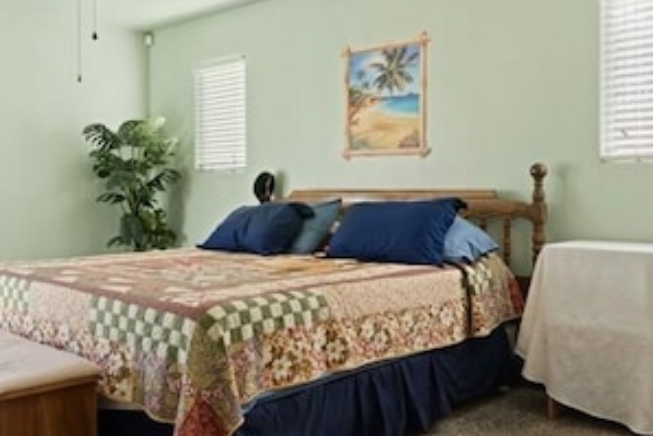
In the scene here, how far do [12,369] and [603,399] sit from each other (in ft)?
8.53

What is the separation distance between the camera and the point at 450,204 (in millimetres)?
3939

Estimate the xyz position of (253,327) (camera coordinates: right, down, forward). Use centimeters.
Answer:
(-27, 40, 251)

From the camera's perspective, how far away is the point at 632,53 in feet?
12.5

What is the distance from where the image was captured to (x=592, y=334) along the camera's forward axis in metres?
3.38

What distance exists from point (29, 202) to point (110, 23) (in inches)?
70.6

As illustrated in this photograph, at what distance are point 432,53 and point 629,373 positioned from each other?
2322 mm

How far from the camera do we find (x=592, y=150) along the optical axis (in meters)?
3.92

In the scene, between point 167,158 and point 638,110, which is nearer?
point 638,110

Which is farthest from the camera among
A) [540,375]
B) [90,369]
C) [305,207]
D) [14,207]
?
[14,207]

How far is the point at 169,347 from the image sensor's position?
2418 mm

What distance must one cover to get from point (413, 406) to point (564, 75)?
2.07 meters

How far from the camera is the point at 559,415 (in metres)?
3.56

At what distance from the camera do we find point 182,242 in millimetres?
6351

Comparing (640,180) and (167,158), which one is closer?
(640,180)

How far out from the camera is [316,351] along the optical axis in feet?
9.10

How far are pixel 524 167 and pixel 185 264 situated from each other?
206 centimetres

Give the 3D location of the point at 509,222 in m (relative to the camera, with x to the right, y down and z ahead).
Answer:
(1.07, 0.03, 4.23)

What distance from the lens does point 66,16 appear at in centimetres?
585

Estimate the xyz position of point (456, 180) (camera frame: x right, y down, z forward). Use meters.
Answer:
(0.81, -0.24, 4.49)

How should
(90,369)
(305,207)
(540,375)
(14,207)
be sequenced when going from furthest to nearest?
(14,207) → (305,207) → (540,375) → (90,369)

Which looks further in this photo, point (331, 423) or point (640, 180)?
point (640, 180)

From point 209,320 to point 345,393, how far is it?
0.81m
